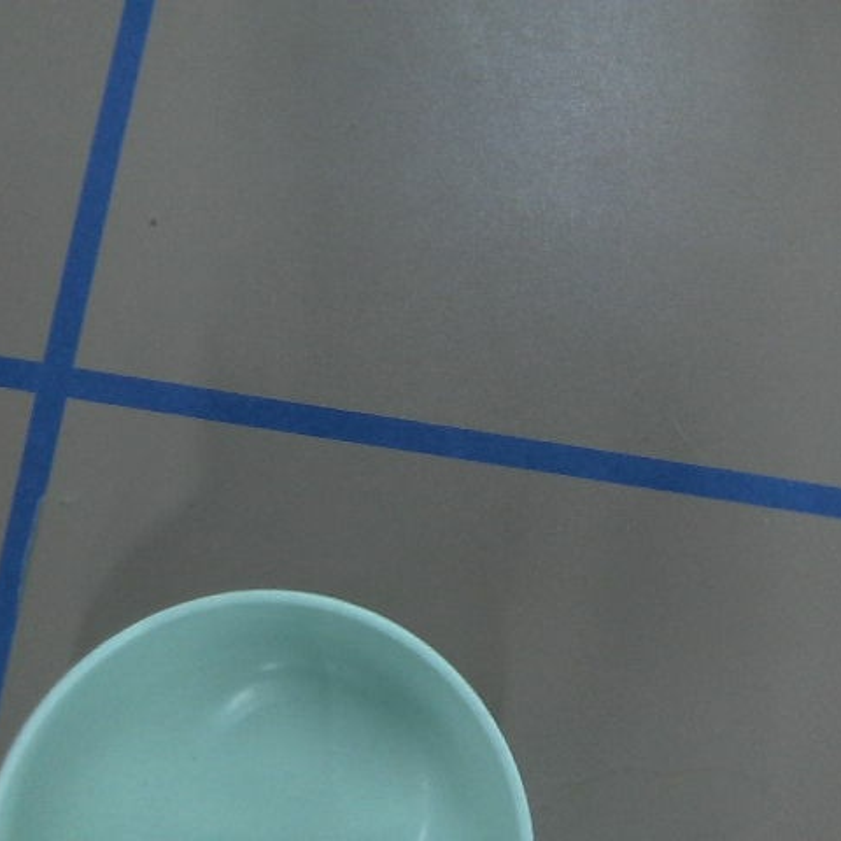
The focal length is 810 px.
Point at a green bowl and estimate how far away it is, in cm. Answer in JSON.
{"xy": [258, 713], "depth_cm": 24.6}
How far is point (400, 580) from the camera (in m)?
0.261
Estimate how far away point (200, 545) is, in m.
0.260
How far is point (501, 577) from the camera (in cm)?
26.2
